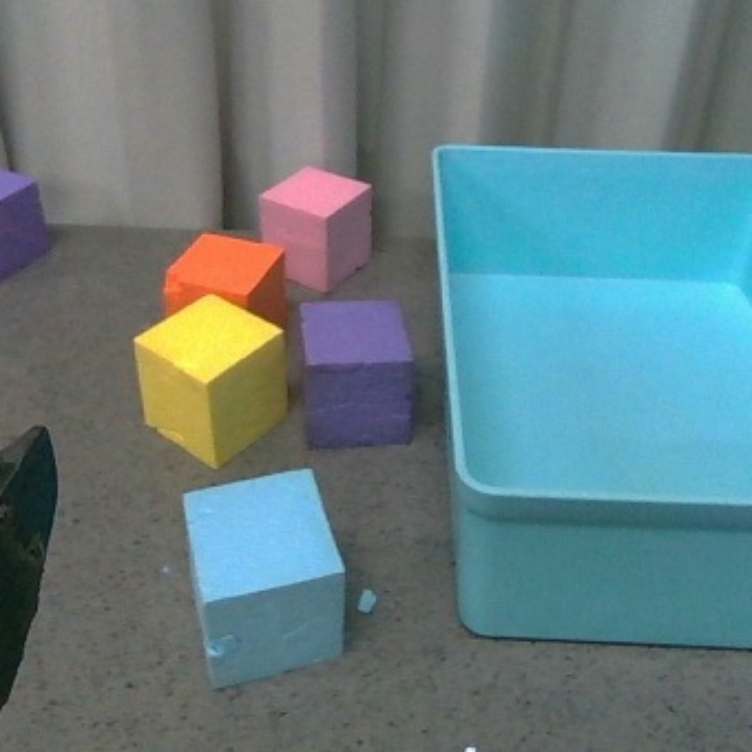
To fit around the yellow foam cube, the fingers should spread 91 mm.
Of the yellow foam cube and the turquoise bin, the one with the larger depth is the turquoise bin.
